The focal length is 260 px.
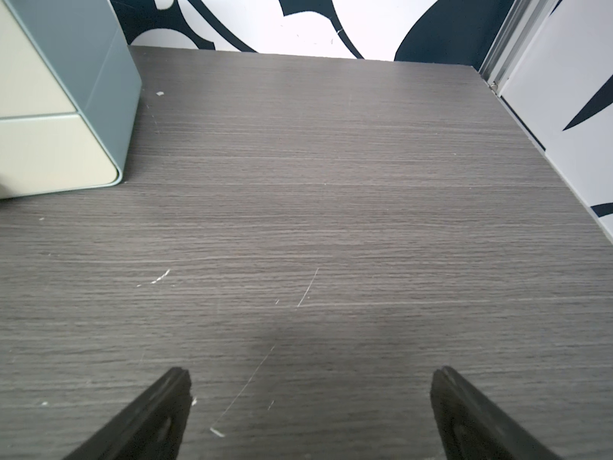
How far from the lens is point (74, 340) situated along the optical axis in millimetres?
144

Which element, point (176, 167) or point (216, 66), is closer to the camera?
point (176, 167)

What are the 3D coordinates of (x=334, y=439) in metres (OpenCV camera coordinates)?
(0.014, 0.093, 0.121)

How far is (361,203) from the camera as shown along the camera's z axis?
0.208m

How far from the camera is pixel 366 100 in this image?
11.92 inches

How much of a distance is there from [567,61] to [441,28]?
0.165 m

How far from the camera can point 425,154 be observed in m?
0.251

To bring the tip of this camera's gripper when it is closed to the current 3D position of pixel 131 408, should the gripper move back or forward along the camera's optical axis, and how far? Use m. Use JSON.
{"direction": "back", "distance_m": 0.018}

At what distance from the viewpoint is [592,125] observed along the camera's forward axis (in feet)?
0.968

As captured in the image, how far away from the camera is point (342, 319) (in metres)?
0.154

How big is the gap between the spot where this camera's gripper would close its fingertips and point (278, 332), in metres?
0.058

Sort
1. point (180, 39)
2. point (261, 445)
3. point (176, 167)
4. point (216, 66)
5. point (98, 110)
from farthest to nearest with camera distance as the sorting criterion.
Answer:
point (180, 39) → point (216, 66) → point (176, 167) → point (98, 110) → point (261, 445)

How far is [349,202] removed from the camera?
20.9cm

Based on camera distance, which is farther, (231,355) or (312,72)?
(312,72)

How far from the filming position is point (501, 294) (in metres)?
0.167

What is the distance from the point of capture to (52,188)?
196 millimetres

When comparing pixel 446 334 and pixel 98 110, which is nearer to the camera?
pixel 446 334

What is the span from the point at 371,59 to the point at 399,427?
0.427 meters

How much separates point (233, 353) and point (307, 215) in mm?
101

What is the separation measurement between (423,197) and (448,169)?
51 millimetres

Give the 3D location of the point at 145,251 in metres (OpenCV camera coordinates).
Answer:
(-0.107, 0.013, 0.176)

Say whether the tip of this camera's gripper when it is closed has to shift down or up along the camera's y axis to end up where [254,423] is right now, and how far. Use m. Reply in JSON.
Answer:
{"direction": "down", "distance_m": 0.035}

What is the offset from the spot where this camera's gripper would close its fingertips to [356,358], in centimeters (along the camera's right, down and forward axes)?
(2.3, 1.5, 4.6)

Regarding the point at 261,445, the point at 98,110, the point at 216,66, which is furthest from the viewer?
the point at 216,66

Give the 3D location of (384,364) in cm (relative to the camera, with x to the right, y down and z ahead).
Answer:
(4.3, 6.9, 14.0)

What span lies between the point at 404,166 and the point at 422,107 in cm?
11.0

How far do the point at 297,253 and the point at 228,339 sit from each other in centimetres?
6.6
